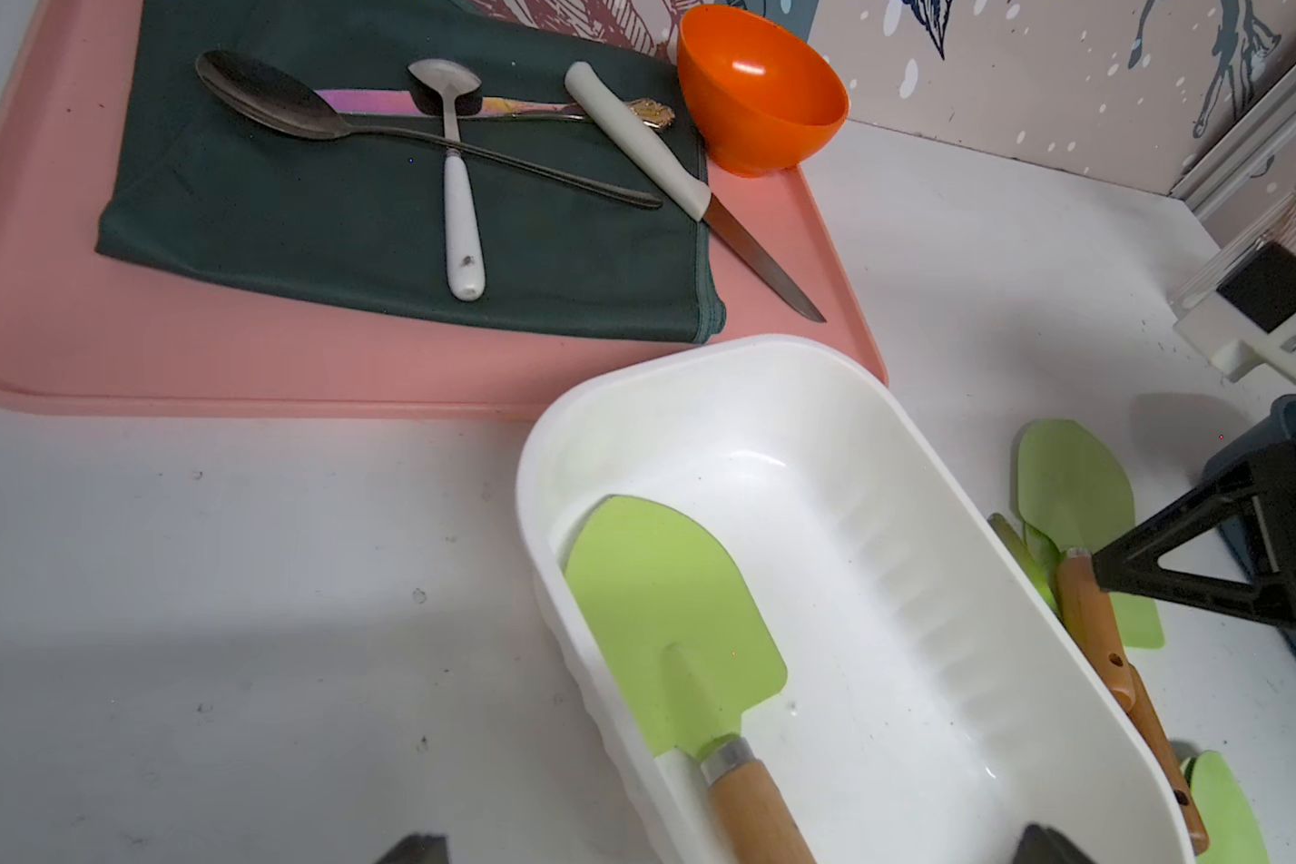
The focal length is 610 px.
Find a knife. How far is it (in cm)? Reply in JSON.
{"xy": [602, 104], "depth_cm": 35.6}
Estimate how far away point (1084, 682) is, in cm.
22.5
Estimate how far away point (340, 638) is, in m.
0.201
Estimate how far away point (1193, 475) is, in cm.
44.8
